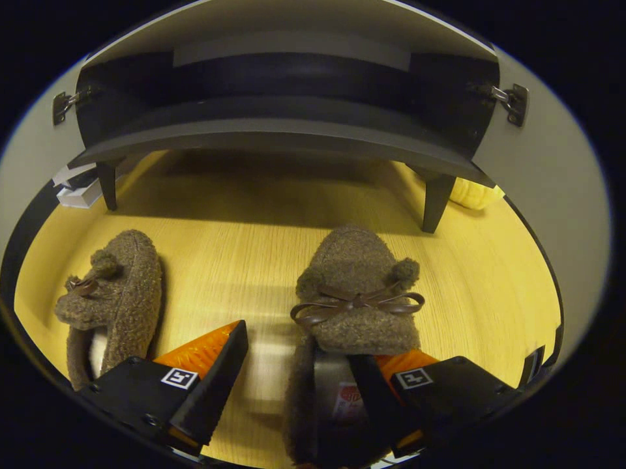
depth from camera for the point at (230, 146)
Roughly 14.1 cm.

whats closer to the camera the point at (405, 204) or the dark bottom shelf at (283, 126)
The dark bottom shelf at (283, 126).

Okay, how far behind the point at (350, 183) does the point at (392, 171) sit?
Roughly 5.8 cm.

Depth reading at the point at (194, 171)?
Roughly 28.7 cm.

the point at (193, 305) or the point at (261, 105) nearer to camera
The point at (193, 305).

